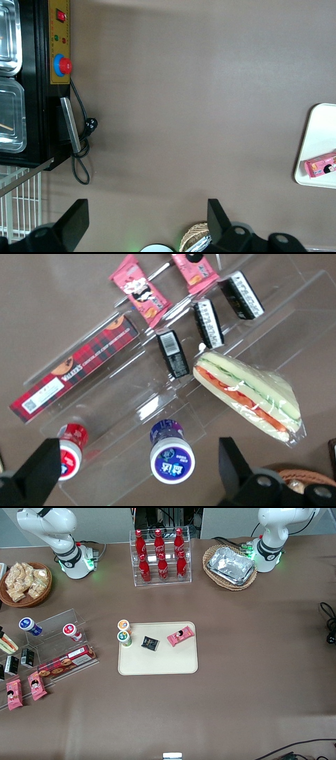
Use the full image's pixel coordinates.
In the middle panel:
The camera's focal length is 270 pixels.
[request] How much does the blue-capped cup near (171, 456) measure along its longest side, in mm? Answer in a sentence.
[reply] A ruler laid along the blue-capped cup near (171, 456) would read about 92 mm.
[request] Is it the blue-capped cup near (171, 456) or the red-capped cup near (71, 449) that's closer to the camera? Answer in a sentence.
[reply] Of the two, the blue-capped cup near (171, 456) and the red-capped cup near (71, 449), the one nearest the camera is the blue-capped cup.
[request] Planning a pinch grasp on the blue-capped cup near (171, 456): how wide is it, in mm? Tell me briefly.
[reply] The blue-capped cup near (171, 456) measures 51 mm across.
[request] I'm wondering how far the blue-capped cup near (171, 456) is from the red-capped cup near (71, 449). (Unit: mm) Answer in a sentence.
[reply] The real-world distance between the red-capped cup near (71, 449) and the blue-capped cup near (171, 456) is approximately 153 mm.
